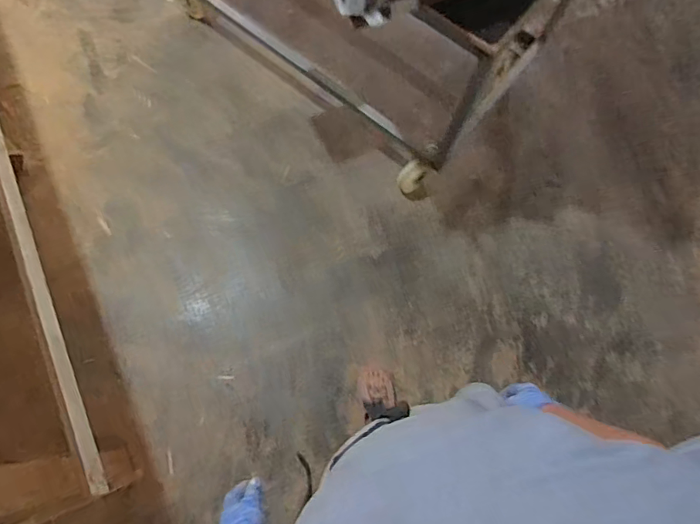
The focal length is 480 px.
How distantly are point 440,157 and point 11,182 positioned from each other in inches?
46.08

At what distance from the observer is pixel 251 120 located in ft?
5.216

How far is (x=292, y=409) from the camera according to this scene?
4.605 feet

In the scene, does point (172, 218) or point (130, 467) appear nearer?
point (130, 467)

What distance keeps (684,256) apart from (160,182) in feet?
5.572

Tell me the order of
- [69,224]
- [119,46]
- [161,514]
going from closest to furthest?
[161,514]
[69,224]
[119,46]

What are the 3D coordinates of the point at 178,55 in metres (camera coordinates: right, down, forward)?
(-0.578, -0.700, 1.630)

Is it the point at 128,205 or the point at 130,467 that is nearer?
the point at 130,467

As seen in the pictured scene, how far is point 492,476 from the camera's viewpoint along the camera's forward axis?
12.23 inches

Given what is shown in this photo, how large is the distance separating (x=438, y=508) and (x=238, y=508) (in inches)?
18.07

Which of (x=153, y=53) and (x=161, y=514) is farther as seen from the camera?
(x=153, y=53)

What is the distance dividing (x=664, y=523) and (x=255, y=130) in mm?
1531

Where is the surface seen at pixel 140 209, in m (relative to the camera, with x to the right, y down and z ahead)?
(-0.665, -0.165, 1.529)

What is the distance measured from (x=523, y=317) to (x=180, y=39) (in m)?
1.462

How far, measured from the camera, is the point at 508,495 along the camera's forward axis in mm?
294

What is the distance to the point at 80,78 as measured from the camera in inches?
62.80

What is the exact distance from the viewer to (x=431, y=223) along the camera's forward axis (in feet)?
4.890

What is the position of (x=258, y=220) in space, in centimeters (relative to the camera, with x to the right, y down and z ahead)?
(-28.7, -13.0, 151.9)

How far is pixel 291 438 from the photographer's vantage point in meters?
1.381

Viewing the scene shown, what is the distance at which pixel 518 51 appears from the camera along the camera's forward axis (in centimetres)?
147.4

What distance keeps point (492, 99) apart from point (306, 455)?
124.5 cm

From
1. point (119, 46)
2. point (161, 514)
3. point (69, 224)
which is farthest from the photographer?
point (119, 46)

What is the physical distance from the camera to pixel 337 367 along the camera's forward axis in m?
1.420
